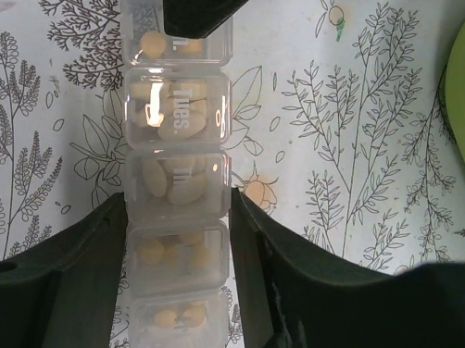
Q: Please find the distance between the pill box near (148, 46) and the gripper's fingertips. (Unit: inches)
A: 2.4in
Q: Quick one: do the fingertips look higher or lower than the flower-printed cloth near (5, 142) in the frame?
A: lower
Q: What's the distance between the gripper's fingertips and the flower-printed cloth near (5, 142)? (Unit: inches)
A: 2.8in
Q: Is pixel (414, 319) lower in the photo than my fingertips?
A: yes
